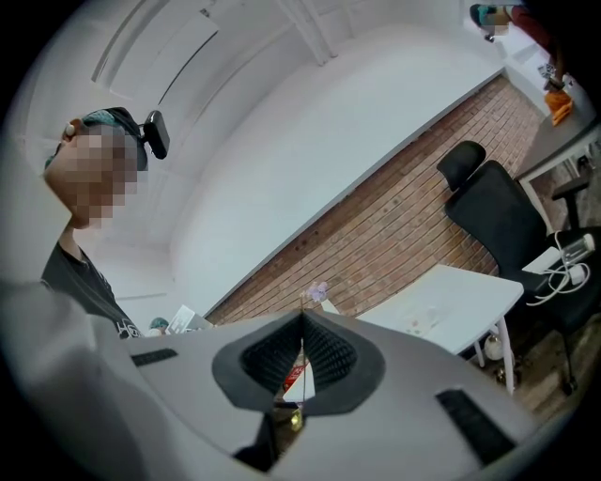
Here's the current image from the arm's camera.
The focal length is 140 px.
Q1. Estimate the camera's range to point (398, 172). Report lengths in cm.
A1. I'd say 79.1 cm.

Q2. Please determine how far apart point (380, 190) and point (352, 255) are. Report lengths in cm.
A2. Around 47.2 cm.

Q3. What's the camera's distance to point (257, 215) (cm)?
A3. It's 112.9 cm away.

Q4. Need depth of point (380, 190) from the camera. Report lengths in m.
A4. It's 0.844 m away.

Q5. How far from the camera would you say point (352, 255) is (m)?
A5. That's 0.905 m.

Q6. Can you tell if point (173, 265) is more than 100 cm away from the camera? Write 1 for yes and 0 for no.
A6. 1

